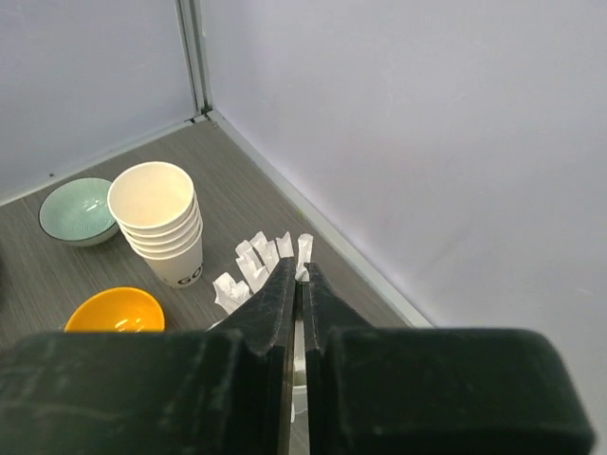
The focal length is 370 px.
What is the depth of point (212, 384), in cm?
3.8
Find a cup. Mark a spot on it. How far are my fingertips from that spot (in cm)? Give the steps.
Where the fingertips would meet: pixel (297, 272), depth ≈ 14.9 cm
Cup: pixel (150, 196), depth ≈ 40.7 cm
Forward = object depth - fingertip depth = 40.7 - 14.9 = 25.8 cm
Right of the fingertips ≈ -16.7 cm
Down from the fingertips ≈ -5.1 cm
Total distance = √(forward² + right² + down²) = √(25.8² + (-16.7)² + (-5.1)²) = 31.2 cm
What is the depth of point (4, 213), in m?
0.566
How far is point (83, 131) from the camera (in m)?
0.660
